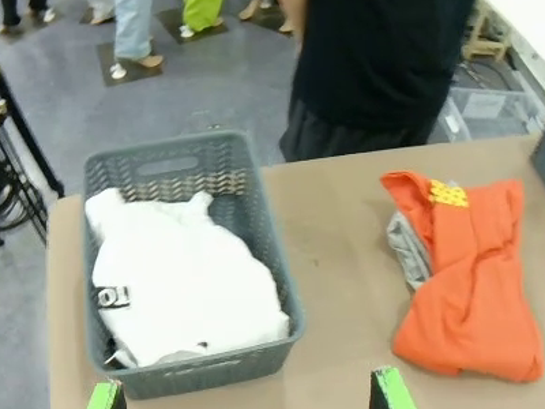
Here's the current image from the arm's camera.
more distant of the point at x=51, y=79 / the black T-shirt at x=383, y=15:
point at x=51, y=79
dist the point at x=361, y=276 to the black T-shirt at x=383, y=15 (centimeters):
45
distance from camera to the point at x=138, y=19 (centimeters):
205
